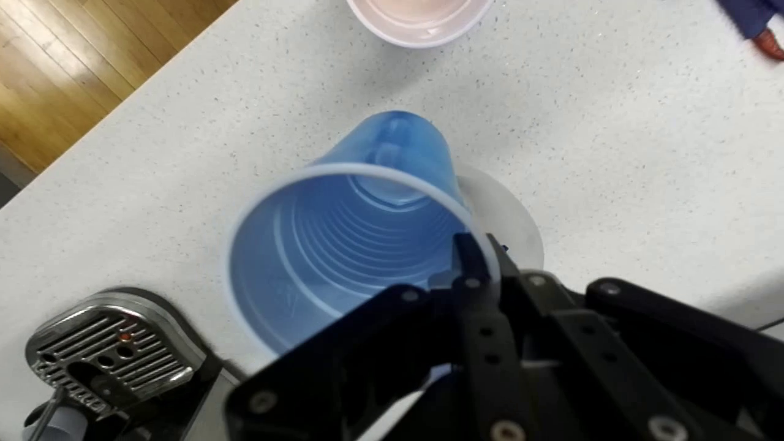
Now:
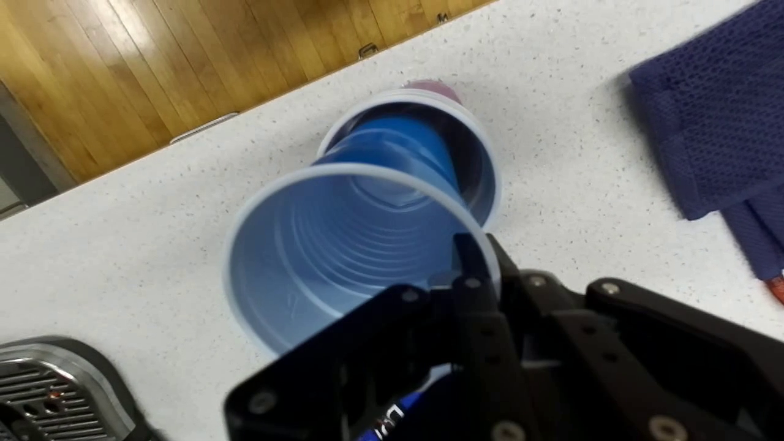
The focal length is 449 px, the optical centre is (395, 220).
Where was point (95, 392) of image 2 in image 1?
[163, 325]
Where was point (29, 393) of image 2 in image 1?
[101, 343]
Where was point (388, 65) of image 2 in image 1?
out of view
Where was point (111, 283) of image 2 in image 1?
[152, 216]
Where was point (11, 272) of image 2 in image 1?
[56, 231]
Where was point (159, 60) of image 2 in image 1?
[123, 59]
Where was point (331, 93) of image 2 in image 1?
out of view
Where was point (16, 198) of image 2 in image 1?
hidden
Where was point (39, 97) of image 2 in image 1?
[14, 127]
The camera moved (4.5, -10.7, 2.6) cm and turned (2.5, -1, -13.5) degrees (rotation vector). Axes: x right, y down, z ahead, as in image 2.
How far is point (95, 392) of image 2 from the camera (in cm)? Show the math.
In image 1: (163, 325)
Lens distortion: small
Corrected for the turn = (163, 325) rotated by (-2.5, 1, 13.5) degrees = (151, 288)
Shift in y = 288 - 392 = -104 px
Pixels from centre = 288 - 220 = 68 px
Depth = (focal length · move down - pixels from centre · move ahead) / shift = (449 · (-10.7) - 68 · 2.6) / (-104) = (-4804.3 - 176.8) / (-104) = -4981.1 / (-104) = 47.9 cm
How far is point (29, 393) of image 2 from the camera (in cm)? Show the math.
In image 1: (101, 343)
Lens distortion: small
Corrected for the turn = (101, 343) rotated by (-2.5, 1, 13.5) degrees = (87, 291)
Shift in y = 291 - 393 = -102 px
Pixels from centre = 291 - 220 = 71 px
Depth = (focal length · move down - pixels from centre · move ahead) / shift = (449 · (-10.7) - 71 · 2.6) / (-102) = (-4804.3 - 184.6) / (-102) = -4988.9 / (-102) = 48.9 cm
